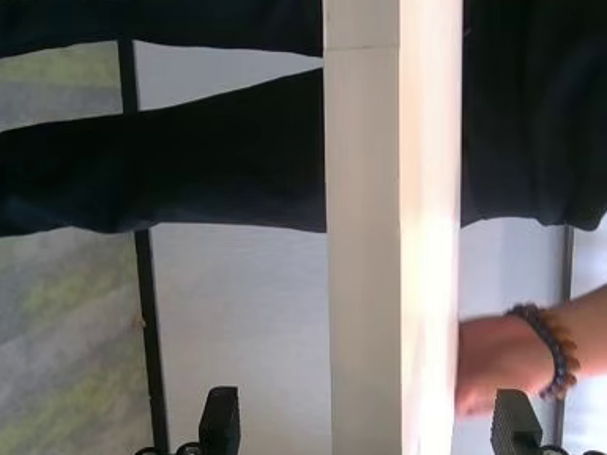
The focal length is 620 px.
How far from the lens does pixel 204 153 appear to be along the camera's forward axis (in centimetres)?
71.3

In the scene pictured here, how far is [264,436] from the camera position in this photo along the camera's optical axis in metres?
1.54

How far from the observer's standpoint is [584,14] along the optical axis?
49.5cm

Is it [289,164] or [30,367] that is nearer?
[289,164]

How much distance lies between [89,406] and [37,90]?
667mm

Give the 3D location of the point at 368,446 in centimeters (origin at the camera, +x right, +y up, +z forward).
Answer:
(1.4, -4.7, 13.1)

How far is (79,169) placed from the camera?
76.5cm

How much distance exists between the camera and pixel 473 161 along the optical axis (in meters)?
0.60

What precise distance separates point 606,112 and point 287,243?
0.97 meters

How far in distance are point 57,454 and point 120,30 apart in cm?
89.2

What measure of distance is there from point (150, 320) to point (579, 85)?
1.26 metres

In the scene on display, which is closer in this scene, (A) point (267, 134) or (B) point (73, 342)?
(A) point (267, 134)

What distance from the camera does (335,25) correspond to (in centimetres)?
11.7

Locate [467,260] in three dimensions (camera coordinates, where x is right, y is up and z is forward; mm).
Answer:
(351, -71, 1319)

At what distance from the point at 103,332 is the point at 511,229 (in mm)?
917

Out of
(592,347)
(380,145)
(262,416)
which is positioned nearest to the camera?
(380,145)

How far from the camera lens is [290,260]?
1.43 metres

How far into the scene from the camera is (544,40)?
20.27 inches

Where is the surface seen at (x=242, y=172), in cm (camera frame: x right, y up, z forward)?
(-6.8, 6.1, 69.9)

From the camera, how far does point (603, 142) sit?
52.7cm

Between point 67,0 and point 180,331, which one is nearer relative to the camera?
point 67,0

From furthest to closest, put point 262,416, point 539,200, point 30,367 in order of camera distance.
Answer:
point 262,416
point 30,367
point 539,200

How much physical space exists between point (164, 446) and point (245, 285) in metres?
0.51
